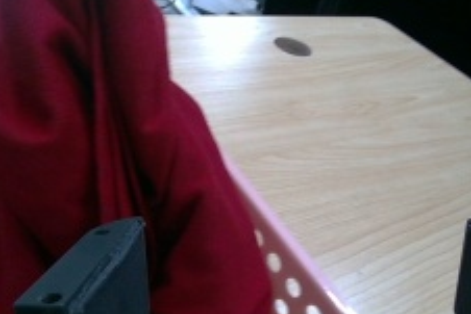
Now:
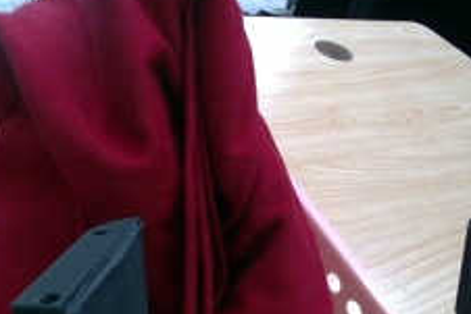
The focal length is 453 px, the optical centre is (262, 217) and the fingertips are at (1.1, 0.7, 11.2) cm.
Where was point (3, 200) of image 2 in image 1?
out of view
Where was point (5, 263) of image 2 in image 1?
out of view
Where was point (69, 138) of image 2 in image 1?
out of view
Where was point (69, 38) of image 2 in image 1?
out of view
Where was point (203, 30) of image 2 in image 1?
[106, 12]
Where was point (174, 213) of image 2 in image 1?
[87, 189]
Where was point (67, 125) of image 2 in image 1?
out of view
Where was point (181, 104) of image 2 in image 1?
[90, 84]
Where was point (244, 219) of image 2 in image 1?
[167, 195]
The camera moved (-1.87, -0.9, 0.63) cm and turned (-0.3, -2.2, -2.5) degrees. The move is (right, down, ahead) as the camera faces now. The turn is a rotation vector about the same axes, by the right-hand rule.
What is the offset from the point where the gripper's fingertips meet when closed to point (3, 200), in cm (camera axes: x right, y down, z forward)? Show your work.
Same point in image 1: out of view, so can't triangulate
Depth by eye ≈ 15.6 cm
Right of the camera = (x - centre x) × depth / focal length = (3 - 262) × 15.6 / 453 = -8.9 cm
Down from the camera = (y - centre y) × depth / focal length = (200 - 217) × 15.6 / 453 = -0.6 cm
From the fingertips = (right, down, depth) - fingertips = (-8.9, -0.6, 15.6) - (1.1, 0.7, 11.2) = (-10.0, -1.3, 4.4) cm
Between the fingers? no
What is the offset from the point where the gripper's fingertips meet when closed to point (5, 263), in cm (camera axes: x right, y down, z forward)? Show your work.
Same point in image 1: out of view, so can't triangulate
Depth by eye ≈ 14.6 cm
Right of the camera = (x - centre x) × depth / focal length = (5 - 262) × 14.6 / 453 = -8.3 cm
Down from the camera = (y - centre y) × depth / focal length = (263 - 217) × 14.6 / 453 = 1.5 cm
From the fingertips = (right, down, depth) - fingertips = (-8.3, 1.5, 14.6) - (1.1, 0.7, 11.2) = (-9.4, 0.8, 3.4) cm
Between the fingers? no
